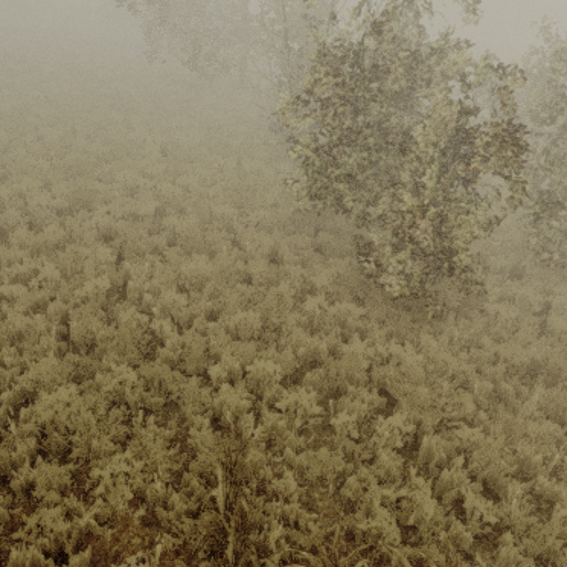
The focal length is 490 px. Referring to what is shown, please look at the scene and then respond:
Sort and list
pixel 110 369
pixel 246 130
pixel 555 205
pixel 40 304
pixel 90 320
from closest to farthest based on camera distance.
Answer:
pixel 110 369 < pixel 90 320 < pixel 40 304 < pixel 555 205 < pixel 246 130

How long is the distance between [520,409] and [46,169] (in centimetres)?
1183

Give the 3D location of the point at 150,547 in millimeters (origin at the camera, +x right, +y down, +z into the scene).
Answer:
(-1385, 2645, 5246)

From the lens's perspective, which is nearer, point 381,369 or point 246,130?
point 381,369

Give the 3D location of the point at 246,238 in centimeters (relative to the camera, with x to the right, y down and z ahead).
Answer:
(-83, -101, 1040)

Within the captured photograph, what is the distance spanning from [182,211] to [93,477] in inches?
278

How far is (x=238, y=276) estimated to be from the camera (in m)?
9.27

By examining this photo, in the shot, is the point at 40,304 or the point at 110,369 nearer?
the point at 110,369

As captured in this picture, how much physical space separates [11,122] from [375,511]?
53.2 feet

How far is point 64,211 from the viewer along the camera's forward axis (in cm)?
1069

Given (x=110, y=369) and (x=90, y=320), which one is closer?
(x=110, y=369)

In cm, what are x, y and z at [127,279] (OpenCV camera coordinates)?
(-299, -11, 910)

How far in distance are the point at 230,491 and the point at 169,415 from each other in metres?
2.08

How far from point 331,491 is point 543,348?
4533 millimetres

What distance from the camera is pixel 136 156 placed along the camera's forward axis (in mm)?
13777

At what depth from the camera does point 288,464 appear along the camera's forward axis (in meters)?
6.32

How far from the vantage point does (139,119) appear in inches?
686

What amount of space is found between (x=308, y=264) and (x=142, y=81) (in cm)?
1811

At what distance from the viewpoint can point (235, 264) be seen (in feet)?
31.2

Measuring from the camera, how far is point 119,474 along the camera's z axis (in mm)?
5466

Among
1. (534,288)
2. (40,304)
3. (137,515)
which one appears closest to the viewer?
(137,515)

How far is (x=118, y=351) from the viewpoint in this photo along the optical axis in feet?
22.9

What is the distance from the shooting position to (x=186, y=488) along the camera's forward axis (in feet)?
18.5
